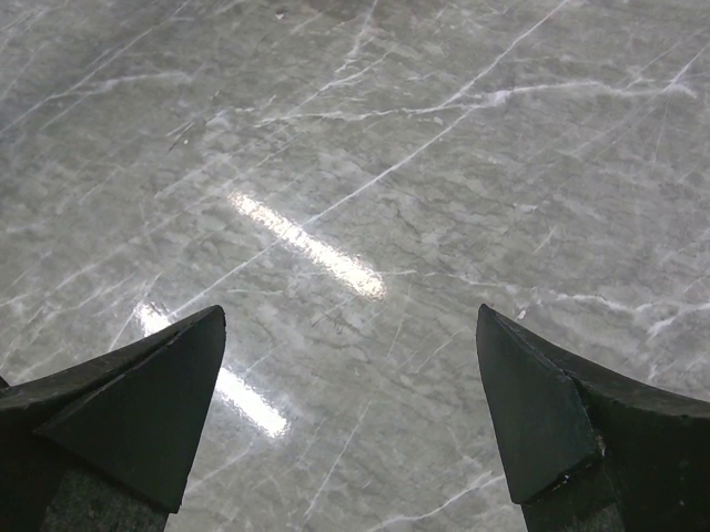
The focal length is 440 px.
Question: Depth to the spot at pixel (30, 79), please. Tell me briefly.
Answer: In camera coordinates, the spot at pixel (30, 79) has a depth of 458mm.

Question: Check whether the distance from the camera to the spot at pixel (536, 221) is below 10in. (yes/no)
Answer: no

